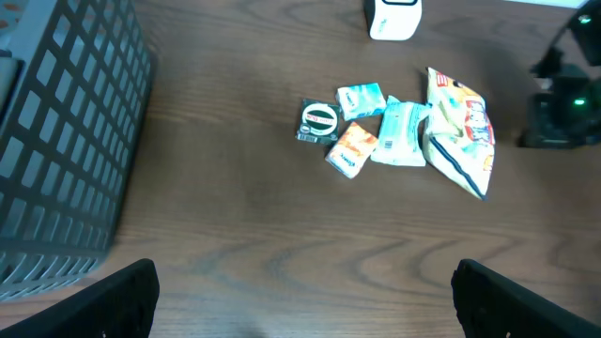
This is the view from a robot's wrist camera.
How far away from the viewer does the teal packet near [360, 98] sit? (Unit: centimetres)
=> roughly 49.6 centimetres
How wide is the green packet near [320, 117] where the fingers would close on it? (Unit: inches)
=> roughly 2.3 inches
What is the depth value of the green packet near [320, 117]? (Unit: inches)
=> roughly 18.9 inches
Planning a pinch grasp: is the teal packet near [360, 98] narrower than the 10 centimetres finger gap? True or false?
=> true
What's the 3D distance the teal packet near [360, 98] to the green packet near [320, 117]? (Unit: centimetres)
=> roughly 7.5 centimetres
